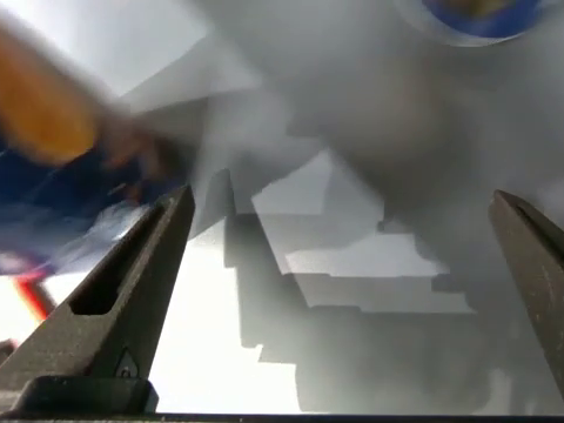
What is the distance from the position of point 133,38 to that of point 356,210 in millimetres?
134

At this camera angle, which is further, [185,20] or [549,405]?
[185,20]

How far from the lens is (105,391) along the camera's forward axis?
6.5 cm

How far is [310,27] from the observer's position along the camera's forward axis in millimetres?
182

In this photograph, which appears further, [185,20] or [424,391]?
[185,20]

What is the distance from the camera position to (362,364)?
0.499 ft

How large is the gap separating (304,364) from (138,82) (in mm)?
145

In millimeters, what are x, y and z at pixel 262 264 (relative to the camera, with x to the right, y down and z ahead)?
(-8, 22, 163)

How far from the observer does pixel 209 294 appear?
0.163 m

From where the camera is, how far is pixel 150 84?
0.185 metres

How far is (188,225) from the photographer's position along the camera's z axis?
12.4 cm

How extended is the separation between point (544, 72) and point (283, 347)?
158 mm

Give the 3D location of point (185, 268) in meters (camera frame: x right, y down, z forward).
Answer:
(-0.040, 0.024, 0.166)

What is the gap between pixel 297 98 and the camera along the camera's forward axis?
0.577ft

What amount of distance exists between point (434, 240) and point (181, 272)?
0.349 feet

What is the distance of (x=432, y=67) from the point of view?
0.551ft

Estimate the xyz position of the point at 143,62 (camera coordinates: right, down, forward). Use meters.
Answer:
(-0.064, -0.070, 0.188)

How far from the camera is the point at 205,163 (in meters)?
0.174

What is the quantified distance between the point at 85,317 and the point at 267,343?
0.092 m
